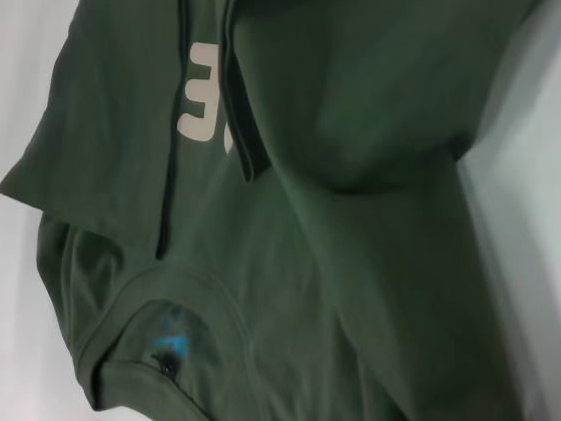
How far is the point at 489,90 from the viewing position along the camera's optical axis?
197 mm

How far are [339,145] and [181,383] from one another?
0.580 feet

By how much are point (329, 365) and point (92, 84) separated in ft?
0.84

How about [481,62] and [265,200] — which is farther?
[265,200]

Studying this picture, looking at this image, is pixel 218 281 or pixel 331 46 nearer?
pixel 331 46

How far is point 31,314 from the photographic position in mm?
507

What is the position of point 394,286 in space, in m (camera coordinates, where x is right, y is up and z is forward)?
(0.037, -0.025, 0.196)

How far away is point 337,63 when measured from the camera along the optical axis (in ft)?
0.73

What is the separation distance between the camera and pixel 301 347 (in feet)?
0.86

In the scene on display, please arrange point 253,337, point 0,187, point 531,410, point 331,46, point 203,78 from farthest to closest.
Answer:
point 0,187 → point 203,78 → point 253,337 → point 331,46 → point 531,410

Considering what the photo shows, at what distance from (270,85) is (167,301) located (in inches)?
6.66

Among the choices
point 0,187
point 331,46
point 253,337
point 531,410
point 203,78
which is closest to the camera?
point 531,410

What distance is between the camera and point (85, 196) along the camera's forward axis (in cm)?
40.7

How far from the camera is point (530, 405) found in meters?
0.19

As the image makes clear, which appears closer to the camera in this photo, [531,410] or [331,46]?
[531,410]

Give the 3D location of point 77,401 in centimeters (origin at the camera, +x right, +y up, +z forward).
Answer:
(-14.1, -13.3, 43.1)

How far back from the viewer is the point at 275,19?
23.0 cm

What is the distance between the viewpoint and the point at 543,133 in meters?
0.20

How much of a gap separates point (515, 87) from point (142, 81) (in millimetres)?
241

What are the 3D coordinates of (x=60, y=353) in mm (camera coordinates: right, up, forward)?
(-163, -106, 459)

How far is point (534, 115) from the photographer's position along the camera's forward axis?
0.20 metres

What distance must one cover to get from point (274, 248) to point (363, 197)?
0.09m

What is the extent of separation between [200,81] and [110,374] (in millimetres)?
188
